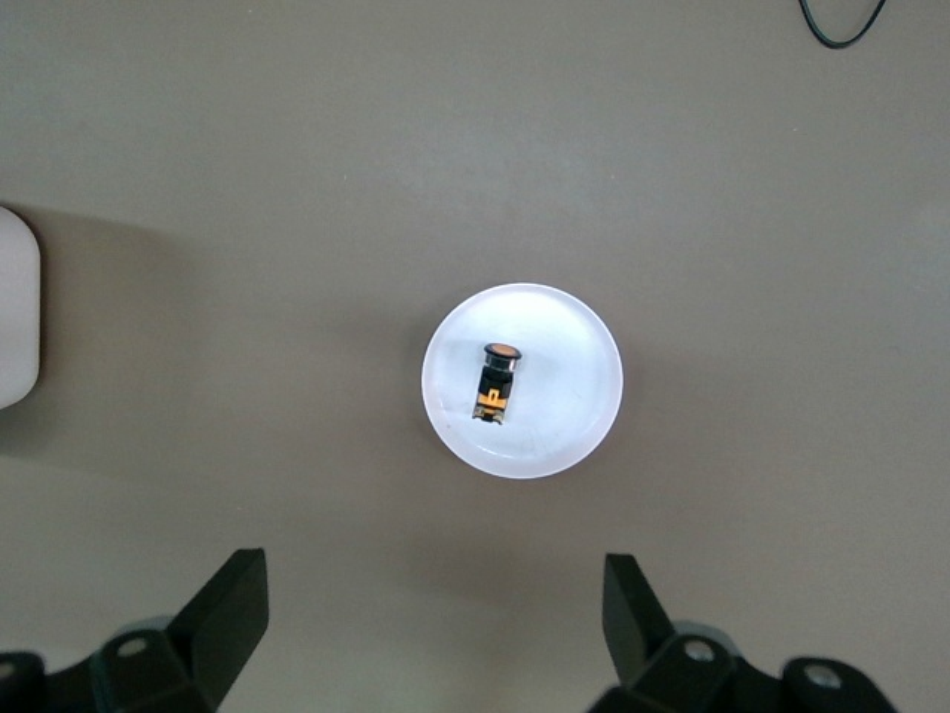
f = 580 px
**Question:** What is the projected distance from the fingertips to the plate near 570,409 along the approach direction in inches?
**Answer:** approximately 15.0 inches

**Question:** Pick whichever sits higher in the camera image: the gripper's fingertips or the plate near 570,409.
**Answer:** the plate near 570,409

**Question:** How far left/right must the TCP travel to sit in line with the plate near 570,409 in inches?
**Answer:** 4.0 inches right

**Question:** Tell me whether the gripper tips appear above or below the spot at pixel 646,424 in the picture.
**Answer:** below

